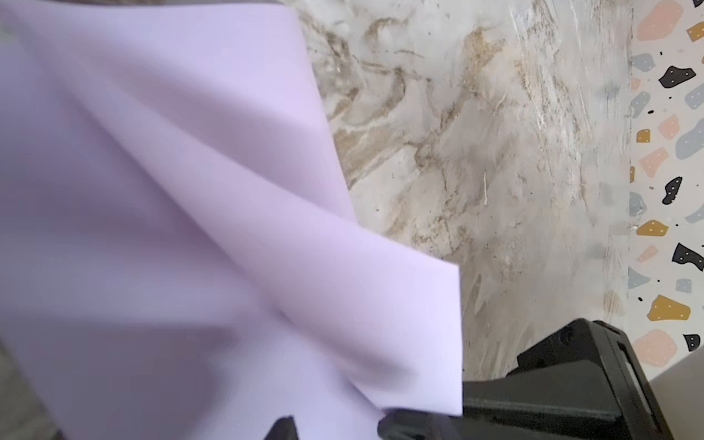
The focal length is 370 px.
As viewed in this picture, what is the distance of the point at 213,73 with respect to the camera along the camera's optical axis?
0.104m

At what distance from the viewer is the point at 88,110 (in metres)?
0.085

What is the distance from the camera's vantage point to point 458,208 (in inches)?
7.73

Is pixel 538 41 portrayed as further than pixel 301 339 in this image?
Yes

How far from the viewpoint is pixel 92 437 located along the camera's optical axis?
0.277 feet

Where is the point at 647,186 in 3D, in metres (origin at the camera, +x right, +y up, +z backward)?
(0.491, 0.051, -0.603)

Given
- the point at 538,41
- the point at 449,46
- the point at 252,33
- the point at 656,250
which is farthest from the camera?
the point at 656,250

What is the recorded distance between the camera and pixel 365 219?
14.7 cm

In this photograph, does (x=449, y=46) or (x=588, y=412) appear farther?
(x=449, y=46)

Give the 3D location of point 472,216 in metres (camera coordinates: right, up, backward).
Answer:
(0.068, 0.001, -0.207)

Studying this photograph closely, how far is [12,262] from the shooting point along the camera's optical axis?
0.249ft

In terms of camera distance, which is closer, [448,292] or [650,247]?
[448,292]

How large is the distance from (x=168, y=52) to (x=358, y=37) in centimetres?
7.3

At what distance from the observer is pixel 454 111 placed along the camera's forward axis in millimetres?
194

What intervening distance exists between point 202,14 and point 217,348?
0.085 metres

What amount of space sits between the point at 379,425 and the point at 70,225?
104 millimetres

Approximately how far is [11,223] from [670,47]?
0.819 meters

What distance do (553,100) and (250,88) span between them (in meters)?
0.284

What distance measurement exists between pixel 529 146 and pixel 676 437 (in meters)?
0.187

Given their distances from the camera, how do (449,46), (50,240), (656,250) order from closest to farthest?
(50,240), (449,46), (656,250)

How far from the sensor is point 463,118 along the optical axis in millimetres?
201

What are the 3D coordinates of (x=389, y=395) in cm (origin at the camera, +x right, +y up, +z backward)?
(1.2, -5.4, -12.1)

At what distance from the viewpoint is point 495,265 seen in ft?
0.745
